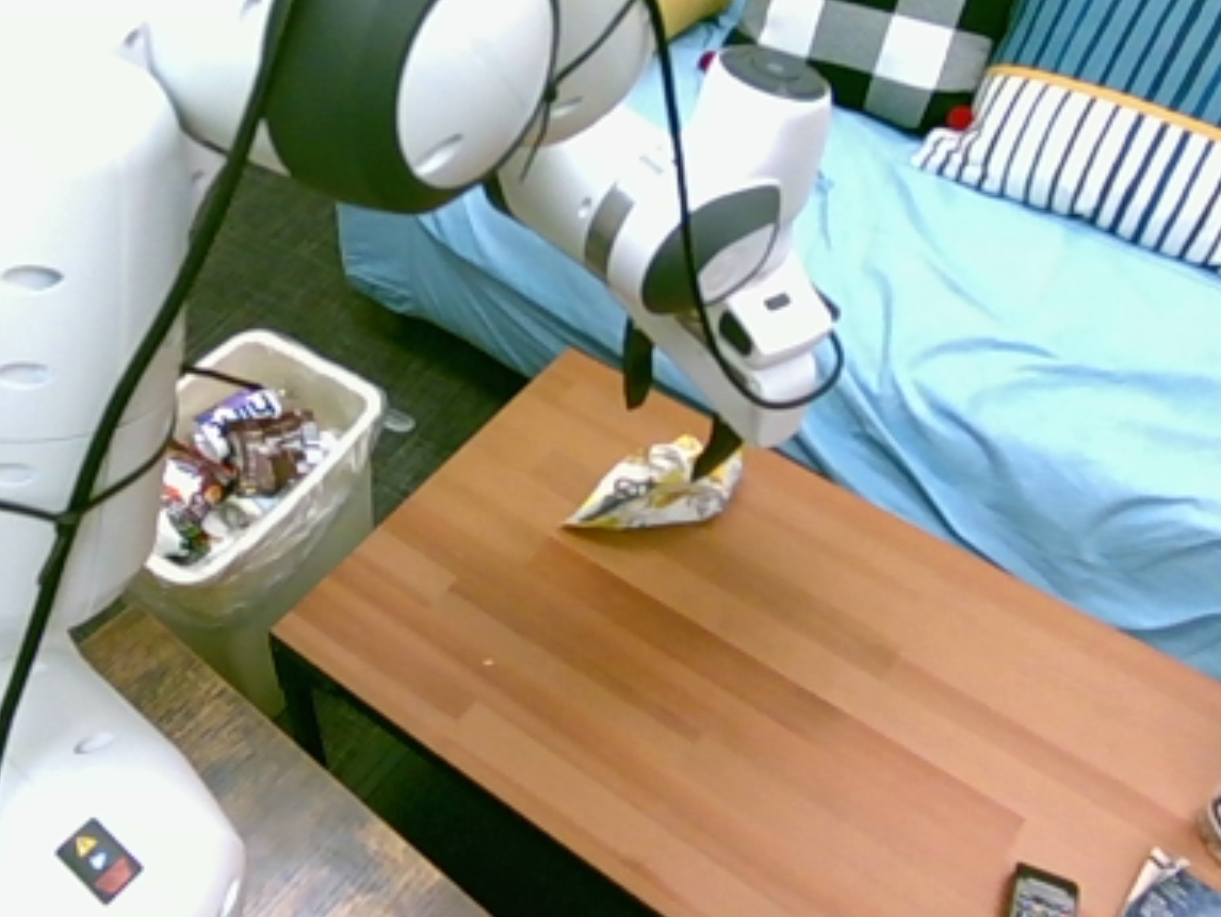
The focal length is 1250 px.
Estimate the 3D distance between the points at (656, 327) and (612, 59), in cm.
43.1
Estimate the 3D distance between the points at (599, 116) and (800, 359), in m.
0.347
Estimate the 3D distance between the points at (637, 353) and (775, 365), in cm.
17.1
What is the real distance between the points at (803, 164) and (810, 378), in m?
0.157
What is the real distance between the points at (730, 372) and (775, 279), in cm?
7.5
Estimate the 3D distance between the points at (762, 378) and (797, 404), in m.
0.043
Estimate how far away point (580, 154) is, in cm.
75.2
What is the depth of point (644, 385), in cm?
101.4
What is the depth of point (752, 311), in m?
0.827
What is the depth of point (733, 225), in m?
0.726
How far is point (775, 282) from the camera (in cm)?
84.0
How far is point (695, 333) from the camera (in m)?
0.902
